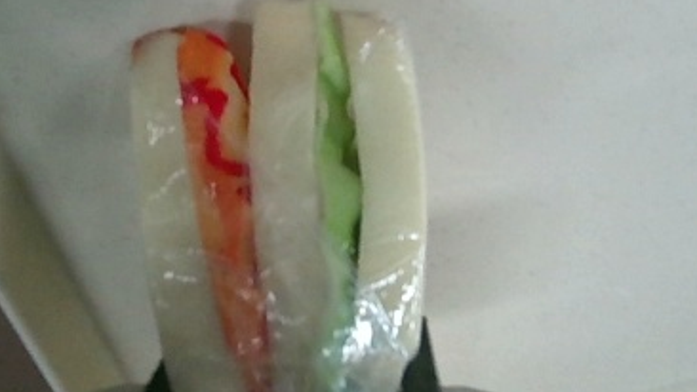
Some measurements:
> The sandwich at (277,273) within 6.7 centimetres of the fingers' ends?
Yes.
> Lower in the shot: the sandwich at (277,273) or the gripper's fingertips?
The gripper's fingertips.
